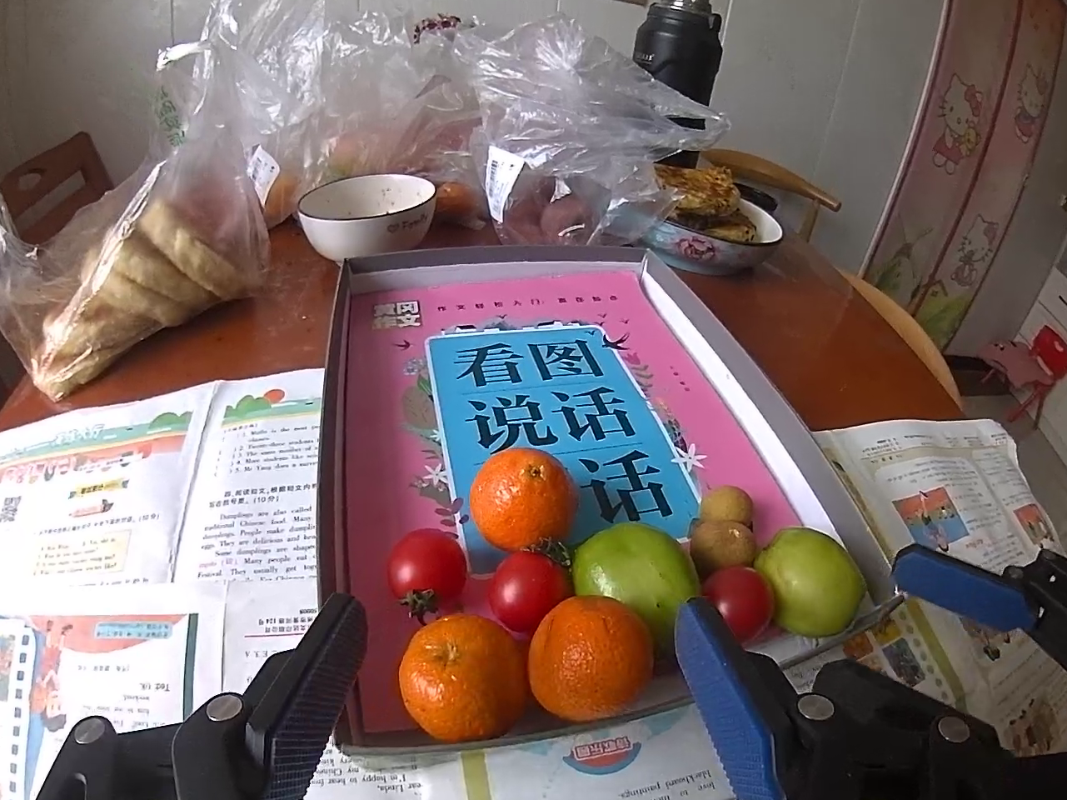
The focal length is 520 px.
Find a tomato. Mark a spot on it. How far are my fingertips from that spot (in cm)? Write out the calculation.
Where the fingertips would meet: at (525, 600), depth ≈ 13.1 cm
Tomato: at (427, 565), depth ≈ 17.5 cm
Forward = object depth - fingertip depth = 17.5 - 13.1 = 4.4 cm
Right of the fingertips ≈ -3.4 cm
Down from the fingertips ≈ 0.0 cm
Total distance = sqrt(forward^2 + right^2 + down^2) = sqrt(4.4^2 + (-3.4)^2 + 0.0^2) = 5.6 cm
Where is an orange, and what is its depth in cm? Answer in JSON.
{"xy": [589, 655], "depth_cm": 13.5}
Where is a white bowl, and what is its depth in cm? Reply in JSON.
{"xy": [371, 230], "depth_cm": 33.5}
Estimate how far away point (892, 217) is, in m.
1.208
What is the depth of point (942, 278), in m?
1.442
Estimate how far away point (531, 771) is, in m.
0.160
